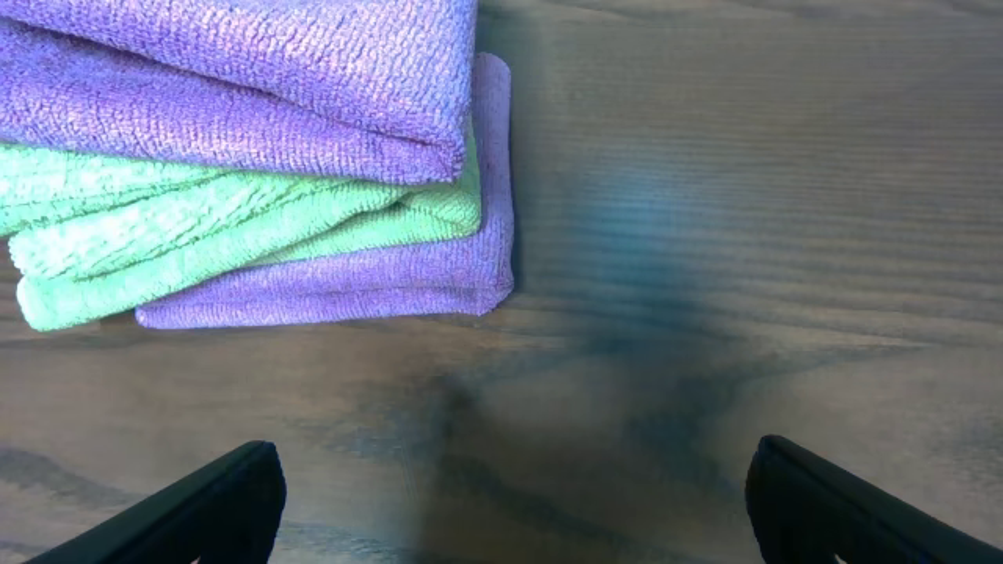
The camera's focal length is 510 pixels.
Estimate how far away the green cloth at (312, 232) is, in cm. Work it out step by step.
Real size ~ 14.5 cm
Edges: (11, 238), (475, 230)
Apparent size = sqrt((475 - 11)**2 + (238 - 230)**2) = 464 px
Distance = focal length * real size / apparent size = 510 * 14.5 / 464 = 15.9 cm
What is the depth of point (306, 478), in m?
0.174
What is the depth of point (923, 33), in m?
0.253
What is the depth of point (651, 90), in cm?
24.4
